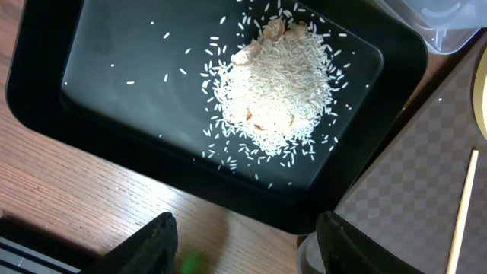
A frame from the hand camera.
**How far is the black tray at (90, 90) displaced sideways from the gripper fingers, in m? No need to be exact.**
Something like 0.13 meters to the left.

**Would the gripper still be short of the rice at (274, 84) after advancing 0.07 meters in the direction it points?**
yes

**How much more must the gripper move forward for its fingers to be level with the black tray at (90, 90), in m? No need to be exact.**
Looks like 0.14 meters.

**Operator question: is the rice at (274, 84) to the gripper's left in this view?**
no

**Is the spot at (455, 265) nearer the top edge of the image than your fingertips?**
No.

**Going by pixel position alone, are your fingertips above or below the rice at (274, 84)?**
In the photo, the fingertips are below the rice at (274, 84).

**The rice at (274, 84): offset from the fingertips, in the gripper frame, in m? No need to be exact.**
Shift 0.03 meters to the right, 0.02 meters up and 0.14 meters forward.

